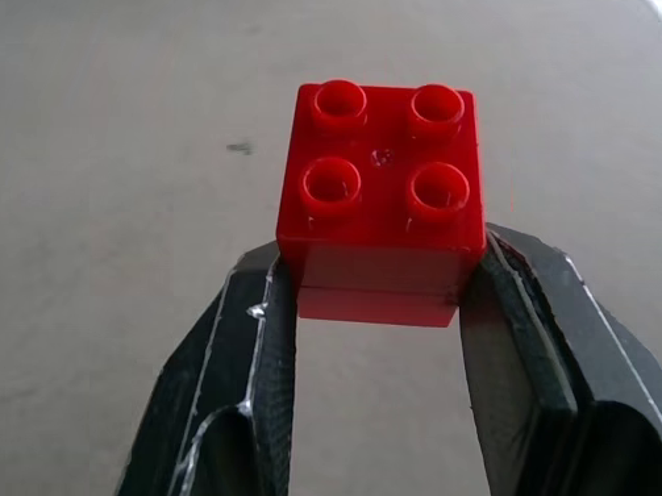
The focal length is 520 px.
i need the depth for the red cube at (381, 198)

Roughly 8.1 cm.

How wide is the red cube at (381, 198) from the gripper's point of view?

Approximately 3.1 cm.

